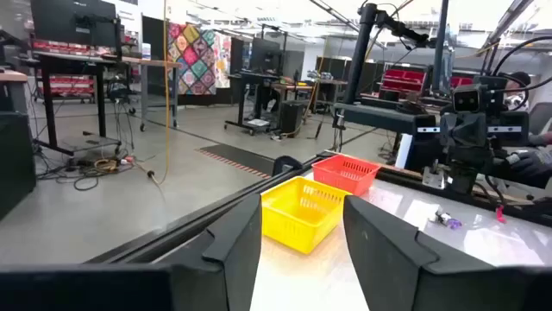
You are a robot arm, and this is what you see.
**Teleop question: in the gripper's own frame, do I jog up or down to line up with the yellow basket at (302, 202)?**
It's down in the gripper's frame.

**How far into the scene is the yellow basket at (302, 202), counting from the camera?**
That's 53.1 centimeters.

